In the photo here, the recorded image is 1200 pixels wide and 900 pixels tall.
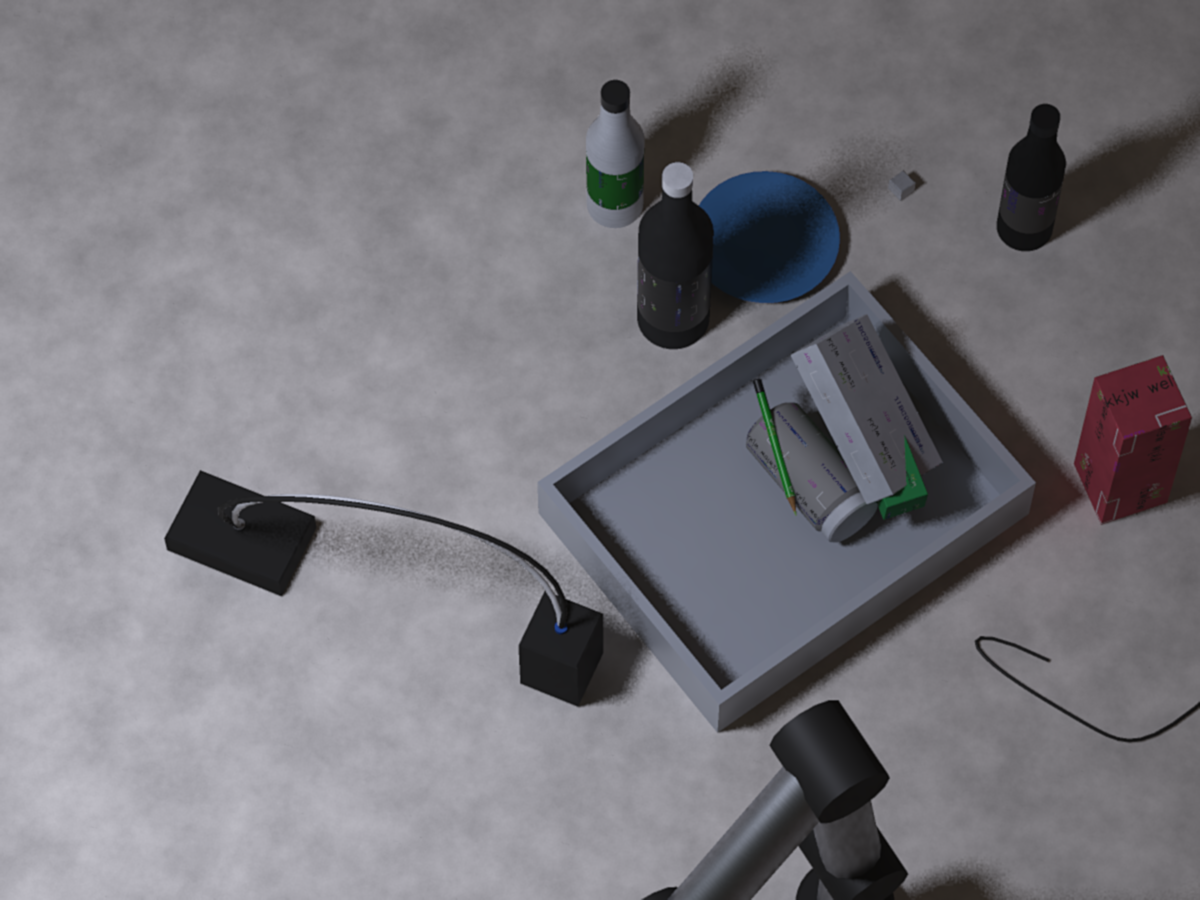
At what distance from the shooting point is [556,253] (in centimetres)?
433.1

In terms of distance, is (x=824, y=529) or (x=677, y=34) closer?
(x=824, y=529)

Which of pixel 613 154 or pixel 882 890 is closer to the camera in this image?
pixel 882 890

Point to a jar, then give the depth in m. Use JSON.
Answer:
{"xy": [812, 472], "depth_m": 4.143}

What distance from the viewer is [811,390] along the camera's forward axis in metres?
4.121

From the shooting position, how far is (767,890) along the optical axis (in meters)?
4.028

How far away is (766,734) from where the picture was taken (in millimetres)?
4098

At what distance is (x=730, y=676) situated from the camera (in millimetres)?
4121

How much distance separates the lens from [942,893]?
402.6cm

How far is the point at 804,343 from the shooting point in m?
4.280

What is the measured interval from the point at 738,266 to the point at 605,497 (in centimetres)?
30.0

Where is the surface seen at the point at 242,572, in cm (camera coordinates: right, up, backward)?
(-36.0, -12.3, -414.7)

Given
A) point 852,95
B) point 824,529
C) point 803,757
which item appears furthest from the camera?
point 852,95

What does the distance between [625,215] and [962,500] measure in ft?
1.540

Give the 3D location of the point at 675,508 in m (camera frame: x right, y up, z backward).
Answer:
(0.077, -0.060, -4.201)

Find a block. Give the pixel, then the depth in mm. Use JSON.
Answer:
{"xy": [901, 185], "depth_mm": 4343}

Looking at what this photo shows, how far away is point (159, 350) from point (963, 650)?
2.918ft

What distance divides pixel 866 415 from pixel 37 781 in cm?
89.9

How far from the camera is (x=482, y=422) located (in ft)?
13.931
